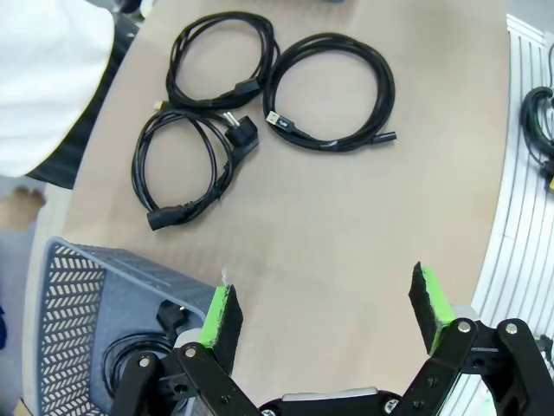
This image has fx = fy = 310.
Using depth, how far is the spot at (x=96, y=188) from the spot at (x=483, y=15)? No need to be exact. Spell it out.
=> Twenty-seven inches.
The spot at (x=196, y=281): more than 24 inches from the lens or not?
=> No.
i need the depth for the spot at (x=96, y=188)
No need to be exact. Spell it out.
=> Seventeen inches.
